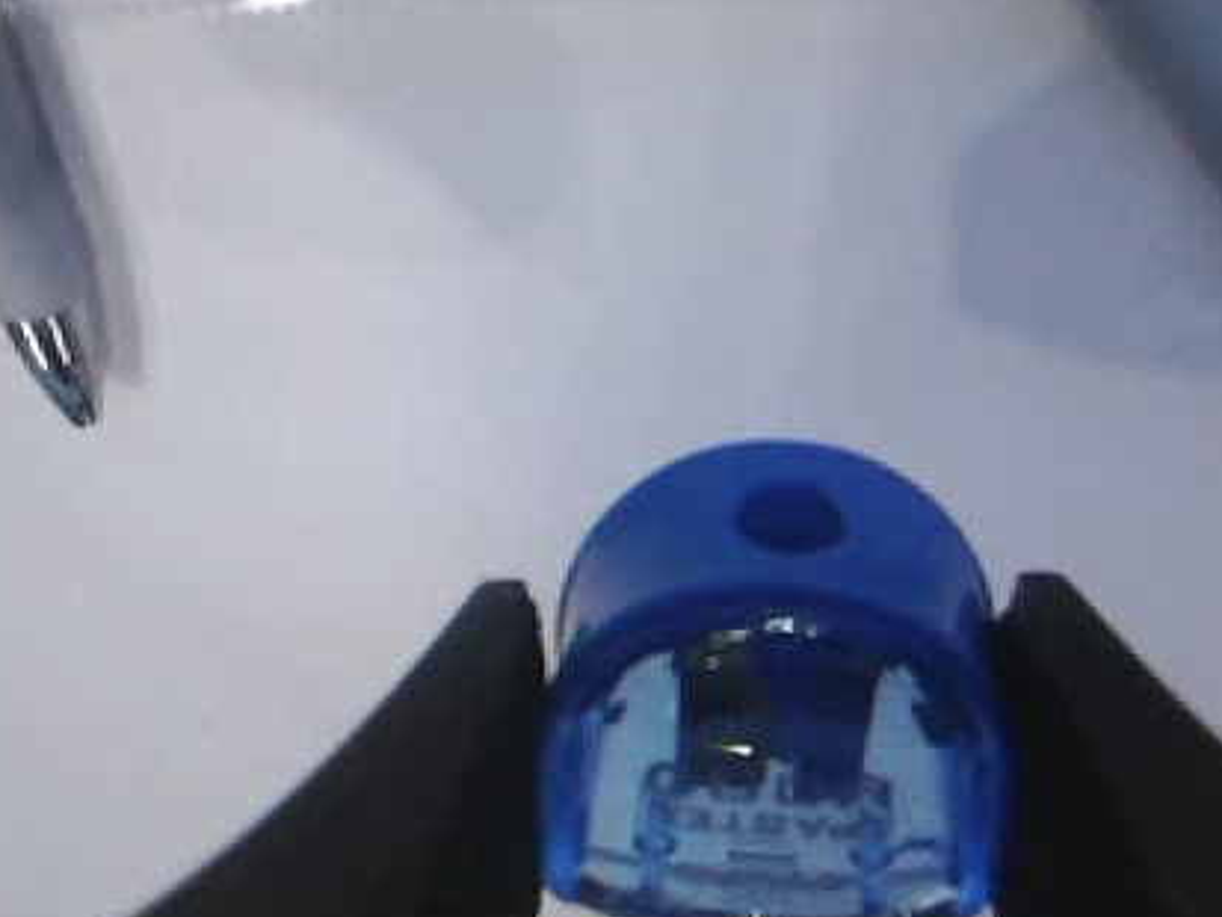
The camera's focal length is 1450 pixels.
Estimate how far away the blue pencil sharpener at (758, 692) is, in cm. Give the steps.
True size ≈ 3.2 cm
Opposite edges: (551, 692), (992, 692)
Size in the image = 992 - 551 = 441 px
Depth = focal length * true size / size in the image = 1450 * 3.2 / 441 = 10.5 cm
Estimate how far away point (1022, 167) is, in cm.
15.8
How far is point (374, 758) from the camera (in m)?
0.089
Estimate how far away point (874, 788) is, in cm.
10.8
